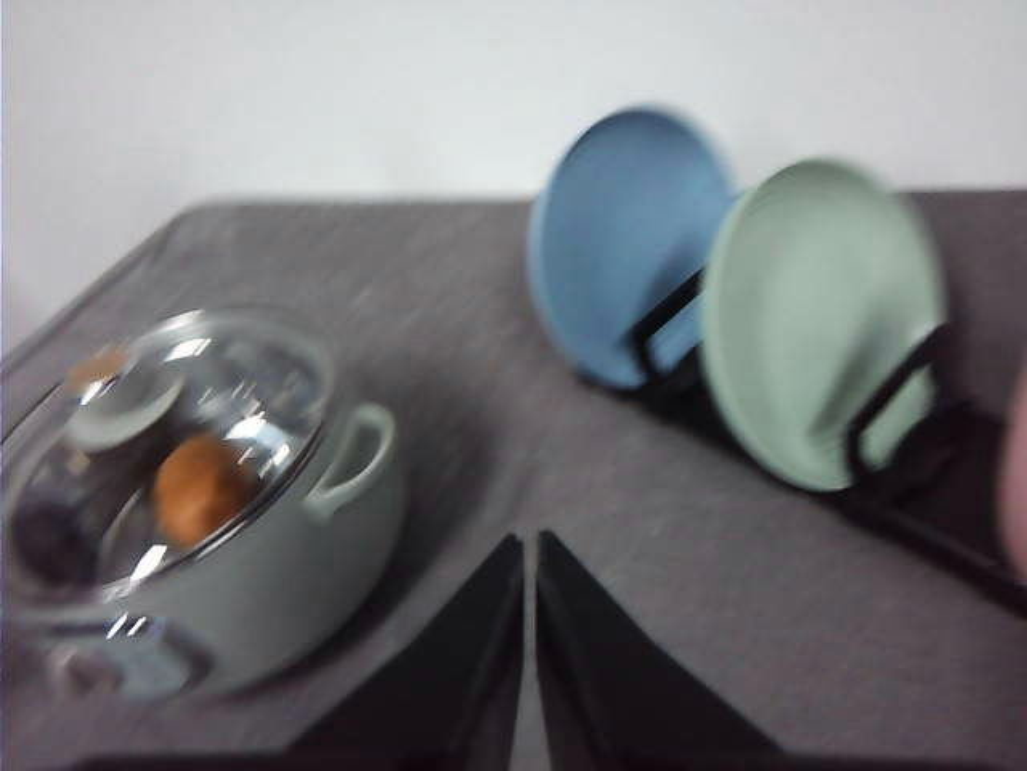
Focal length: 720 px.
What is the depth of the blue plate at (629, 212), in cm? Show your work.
Physical size: about 18.7 cm
Edge pixels: (560, 349), (678, 119)
Size in pixels = sqrt((678 - 560)^2 + (349 - 119)^2) = 259 px
Depth = focal length * physical size / size in pixels = 720 * 18.7 / 259 = 52.0 cm
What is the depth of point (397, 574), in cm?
50.2
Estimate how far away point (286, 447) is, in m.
0.55
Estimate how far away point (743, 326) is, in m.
0.43
